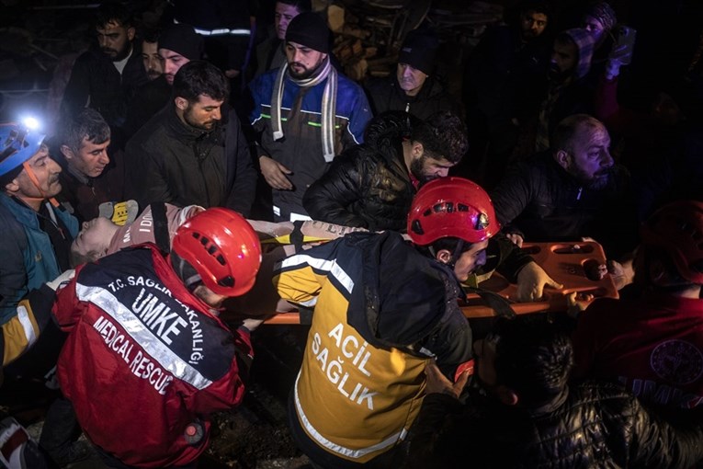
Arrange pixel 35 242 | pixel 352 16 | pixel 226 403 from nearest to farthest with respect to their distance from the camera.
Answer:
pixel 226 403, pixel 35 242, pixel 352 16

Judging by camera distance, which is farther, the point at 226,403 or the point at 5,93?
the point at 5,93

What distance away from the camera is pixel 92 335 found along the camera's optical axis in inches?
95.7

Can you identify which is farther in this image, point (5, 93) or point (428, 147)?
point (5, 93)

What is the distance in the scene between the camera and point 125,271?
2496 mm

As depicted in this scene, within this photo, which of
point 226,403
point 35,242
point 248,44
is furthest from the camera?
point 248,44

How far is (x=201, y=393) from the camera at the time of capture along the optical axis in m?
2.43

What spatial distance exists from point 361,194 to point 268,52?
3252 mm

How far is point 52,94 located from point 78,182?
1.63m

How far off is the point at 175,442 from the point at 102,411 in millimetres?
412

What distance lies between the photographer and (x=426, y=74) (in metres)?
5.37

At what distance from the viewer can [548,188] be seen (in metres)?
4.28

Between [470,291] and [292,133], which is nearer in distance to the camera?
[470,291]

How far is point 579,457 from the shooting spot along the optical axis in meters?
2.15

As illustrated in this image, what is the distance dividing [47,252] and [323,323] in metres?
2.26

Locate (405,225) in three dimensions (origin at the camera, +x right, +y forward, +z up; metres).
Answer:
(0.45, 4.09, 0.07)

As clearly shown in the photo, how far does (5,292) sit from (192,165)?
5.31 feet

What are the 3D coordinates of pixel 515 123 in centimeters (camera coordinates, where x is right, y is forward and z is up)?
(219, 661, 147)

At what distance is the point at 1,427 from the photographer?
8.38ft

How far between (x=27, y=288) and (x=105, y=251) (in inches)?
31.9

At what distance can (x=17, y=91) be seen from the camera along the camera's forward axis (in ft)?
22.7

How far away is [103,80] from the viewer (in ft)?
17.6

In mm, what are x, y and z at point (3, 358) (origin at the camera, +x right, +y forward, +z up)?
(-1792, 2555, -636)
